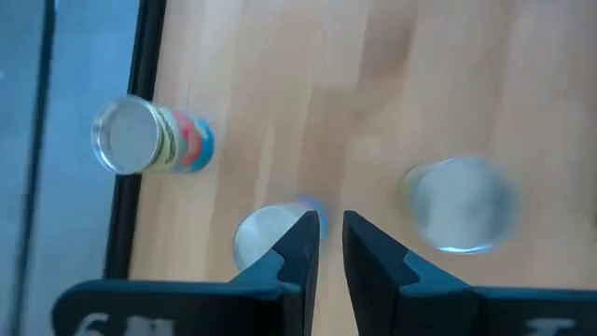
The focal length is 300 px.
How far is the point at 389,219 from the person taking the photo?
314 millimetres

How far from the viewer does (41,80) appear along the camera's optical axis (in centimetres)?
142.9

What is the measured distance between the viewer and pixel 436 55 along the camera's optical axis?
0.31 m

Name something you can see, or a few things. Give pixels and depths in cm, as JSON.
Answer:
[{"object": "hidden tin", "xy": [257, 238], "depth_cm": 23.8}]

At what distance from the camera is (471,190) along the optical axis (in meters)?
0.21

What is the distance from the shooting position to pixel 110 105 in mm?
269

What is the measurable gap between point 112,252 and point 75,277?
4.497ft

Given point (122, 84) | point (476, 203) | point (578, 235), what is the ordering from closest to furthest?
1. point (476, 203)
2. point (578, 235)
3. point (122, 84)

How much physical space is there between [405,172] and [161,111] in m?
0.24

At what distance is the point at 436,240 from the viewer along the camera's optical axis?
0.21m

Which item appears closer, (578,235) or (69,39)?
(578,235)

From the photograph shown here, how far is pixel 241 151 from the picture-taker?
34.7 cm

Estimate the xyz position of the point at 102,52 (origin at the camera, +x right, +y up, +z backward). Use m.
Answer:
(-0.906, 0.539, -1.358)

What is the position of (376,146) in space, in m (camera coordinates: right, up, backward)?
(0.079, 0.026, -0.317)

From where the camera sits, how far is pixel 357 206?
321mm

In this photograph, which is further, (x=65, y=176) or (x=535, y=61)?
(x=65, y=176)

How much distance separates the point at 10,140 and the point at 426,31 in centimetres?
193.8

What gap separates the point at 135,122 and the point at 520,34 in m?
0.37
